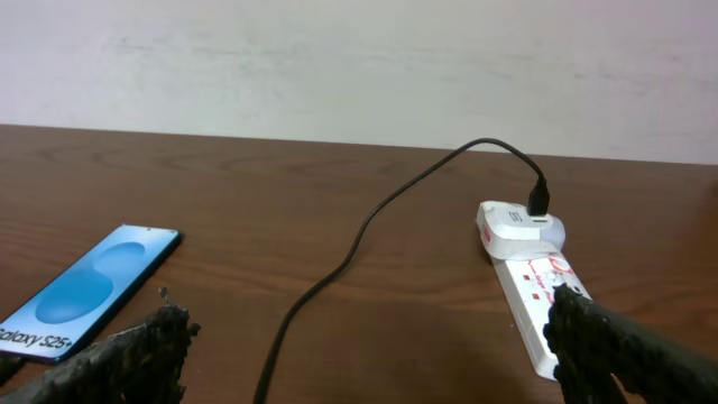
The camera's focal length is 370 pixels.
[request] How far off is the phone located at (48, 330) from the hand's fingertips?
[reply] approx 300 mm
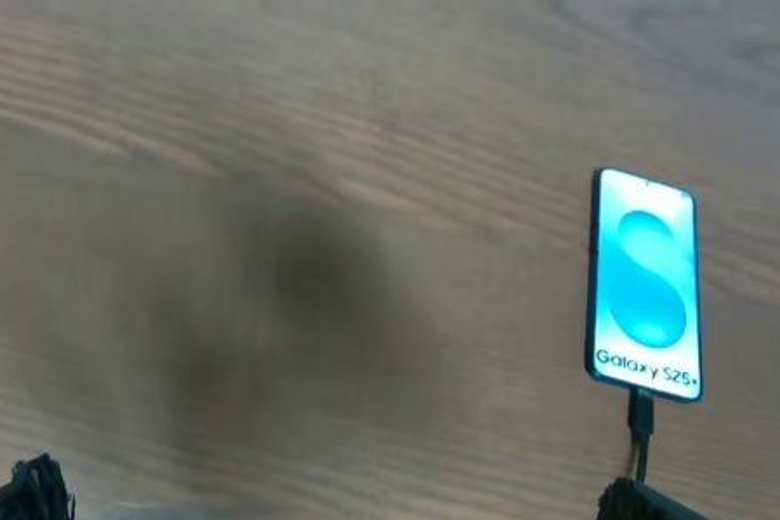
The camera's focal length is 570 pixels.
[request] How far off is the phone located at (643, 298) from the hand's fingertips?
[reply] approx 336 mm
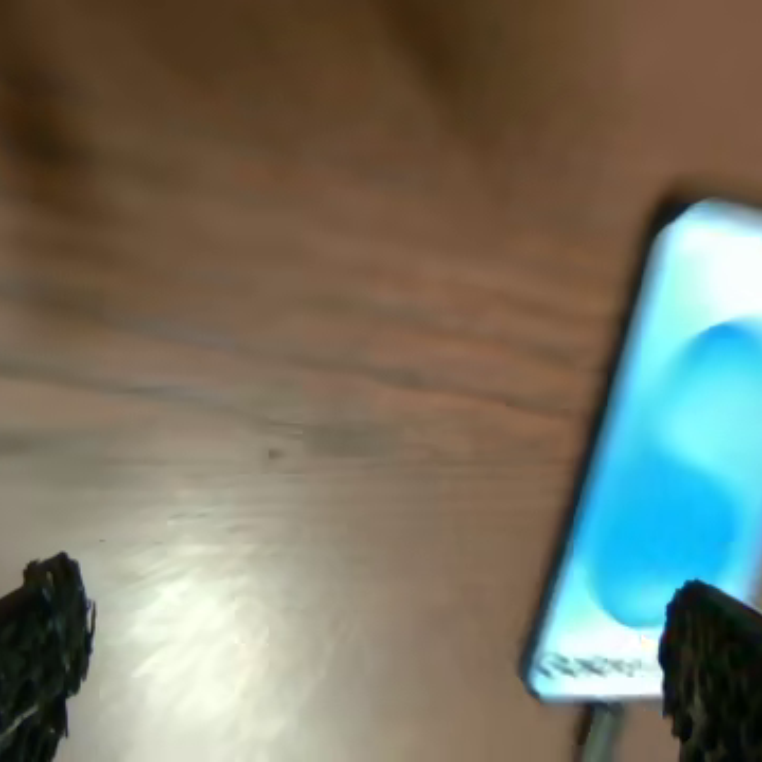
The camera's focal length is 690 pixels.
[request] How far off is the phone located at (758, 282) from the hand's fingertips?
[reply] approx 162 mm
